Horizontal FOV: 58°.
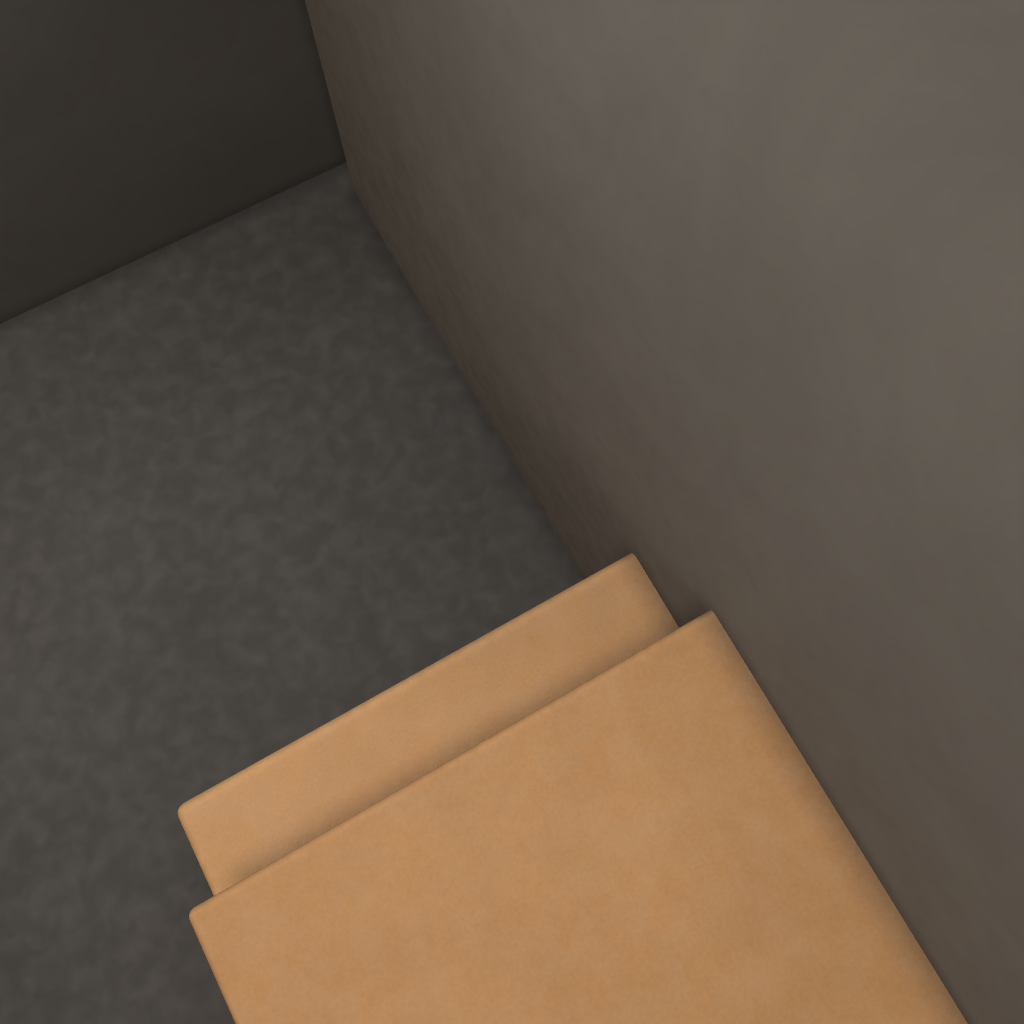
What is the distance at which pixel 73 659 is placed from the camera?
1.956 meters

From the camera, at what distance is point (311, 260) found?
220.1cm

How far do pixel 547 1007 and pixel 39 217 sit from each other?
179.8 centimetres

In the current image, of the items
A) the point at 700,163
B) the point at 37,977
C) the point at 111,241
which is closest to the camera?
the point at 700,163

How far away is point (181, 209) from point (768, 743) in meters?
1.758

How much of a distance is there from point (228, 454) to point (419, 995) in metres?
1.319

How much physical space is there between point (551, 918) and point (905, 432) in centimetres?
78.6

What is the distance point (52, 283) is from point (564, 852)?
177.2 cm

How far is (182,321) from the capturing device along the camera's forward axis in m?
2.156

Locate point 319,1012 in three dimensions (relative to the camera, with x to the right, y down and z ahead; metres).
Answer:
(-0.231, 0.601, 1.097)

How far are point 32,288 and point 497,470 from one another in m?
1.148

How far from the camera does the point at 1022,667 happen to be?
2.046 feet

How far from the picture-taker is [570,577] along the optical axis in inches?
79.36

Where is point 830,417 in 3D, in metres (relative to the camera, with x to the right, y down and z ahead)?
(0.242, -0.072, 0.693)

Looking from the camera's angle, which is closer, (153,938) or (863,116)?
(863,116)

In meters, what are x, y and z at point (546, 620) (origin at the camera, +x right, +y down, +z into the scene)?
(0.054, 0.171, 1.440)

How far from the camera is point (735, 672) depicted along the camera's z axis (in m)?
1.205

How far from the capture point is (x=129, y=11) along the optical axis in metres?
1.611

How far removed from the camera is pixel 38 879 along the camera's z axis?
6.052ft

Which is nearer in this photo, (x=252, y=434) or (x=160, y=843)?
(x=160, y=843)

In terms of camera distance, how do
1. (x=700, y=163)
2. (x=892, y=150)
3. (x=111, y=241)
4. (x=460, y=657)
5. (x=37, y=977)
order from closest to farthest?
(x=892, y=150), (x=700, y=163), (x=460, y=657), (x=37, y=977), (x=111, y=241)

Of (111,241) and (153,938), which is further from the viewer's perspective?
(111,241)

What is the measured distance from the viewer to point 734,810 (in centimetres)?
116.2
